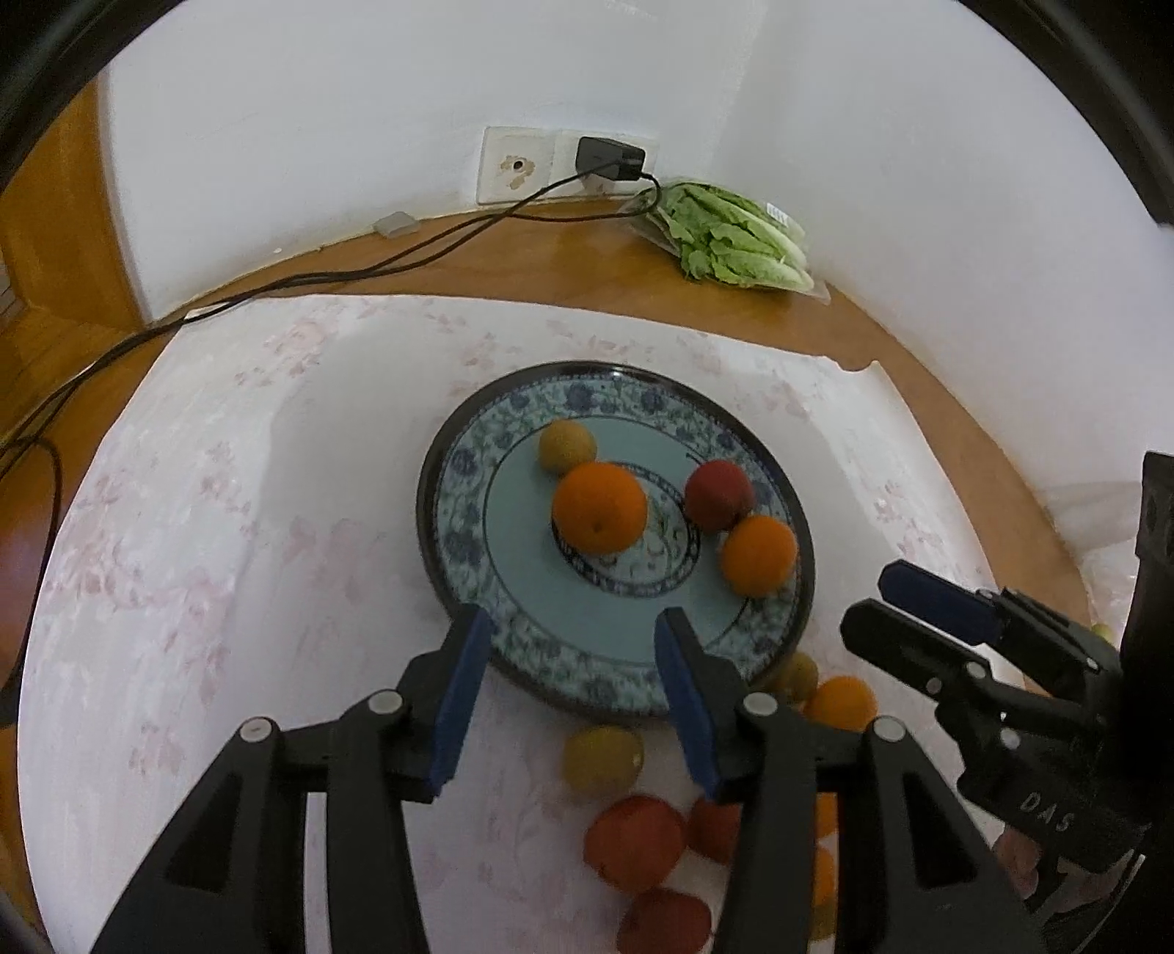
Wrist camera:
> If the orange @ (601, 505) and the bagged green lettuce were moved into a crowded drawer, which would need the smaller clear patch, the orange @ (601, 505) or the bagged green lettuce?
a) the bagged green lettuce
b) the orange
b) the orange
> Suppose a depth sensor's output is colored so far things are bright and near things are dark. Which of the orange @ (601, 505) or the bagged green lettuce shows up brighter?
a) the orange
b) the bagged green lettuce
b) the bagged green lettuce
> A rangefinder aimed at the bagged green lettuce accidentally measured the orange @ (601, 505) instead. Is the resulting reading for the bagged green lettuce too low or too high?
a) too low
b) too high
a) too low
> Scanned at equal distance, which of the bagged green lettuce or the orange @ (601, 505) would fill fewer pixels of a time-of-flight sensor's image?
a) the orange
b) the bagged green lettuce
a) the orange
